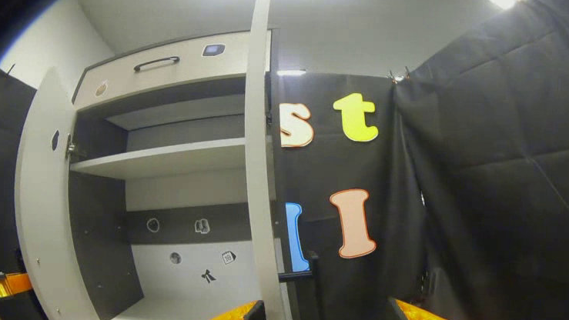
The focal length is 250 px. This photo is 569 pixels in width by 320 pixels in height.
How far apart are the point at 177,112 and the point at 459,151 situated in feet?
2.858

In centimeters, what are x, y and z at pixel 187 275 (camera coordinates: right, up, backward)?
(-30.0, -35.9, -61.2)

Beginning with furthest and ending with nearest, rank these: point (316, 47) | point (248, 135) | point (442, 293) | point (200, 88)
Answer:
point (316, 47) → point (442, 293) → point (200, 88) → point (248, 135)

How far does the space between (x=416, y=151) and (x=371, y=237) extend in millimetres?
462

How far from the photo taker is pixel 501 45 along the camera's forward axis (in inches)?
18.88

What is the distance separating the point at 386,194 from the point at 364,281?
429 millimetres

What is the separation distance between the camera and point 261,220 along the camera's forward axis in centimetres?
15.9

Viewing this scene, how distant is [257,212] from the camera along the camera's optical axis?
16.0 cm

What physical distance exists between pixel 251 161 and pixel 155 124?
60.3cm

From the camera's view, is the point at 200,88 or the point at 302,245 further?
the point at 302,245

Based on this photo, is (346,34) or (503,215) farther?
(346,34)

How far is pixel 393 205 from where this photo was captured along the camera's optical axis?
94.9 cm

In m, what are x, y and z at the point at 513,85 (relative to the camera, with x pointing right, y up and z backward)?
(0.633, 0.296, -0.458)

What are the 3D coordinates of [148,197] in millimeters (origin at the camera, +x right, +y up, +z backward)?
(-416, -106, -660)

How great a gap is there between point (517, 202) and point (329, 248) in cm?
68.8

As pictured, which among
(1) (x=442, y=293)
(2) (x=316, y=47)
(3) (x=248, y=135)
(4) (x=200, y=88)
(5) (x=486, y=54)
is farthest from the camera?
(2) (x=316, y=47)

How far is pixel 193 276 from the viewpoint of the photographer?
2.006 feet

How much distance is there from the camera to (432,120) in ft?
2.777

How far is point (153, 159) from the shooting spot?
457 mm

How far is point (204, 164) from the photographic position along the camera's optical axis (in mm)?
560

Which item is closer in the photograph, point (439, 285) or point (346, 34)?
point (439, 285)

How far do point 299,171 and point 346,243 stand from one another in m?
0.370

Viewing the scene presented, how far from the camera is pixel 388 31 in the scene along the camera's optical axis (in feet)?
3.799
